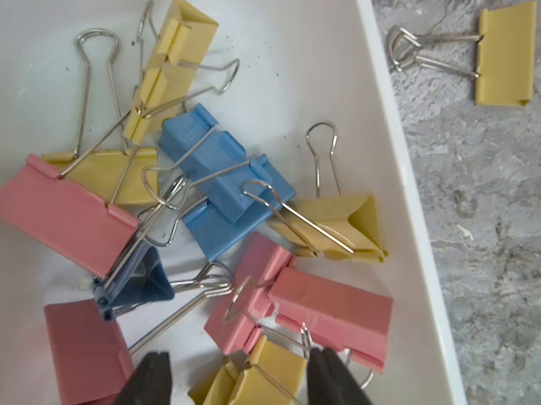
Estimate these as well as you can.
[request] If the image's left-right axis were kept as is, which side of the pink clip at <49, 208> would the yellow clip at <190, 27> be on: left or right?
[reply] right
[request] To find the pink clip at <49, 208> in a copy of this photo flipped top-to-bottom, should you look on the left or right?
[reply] left
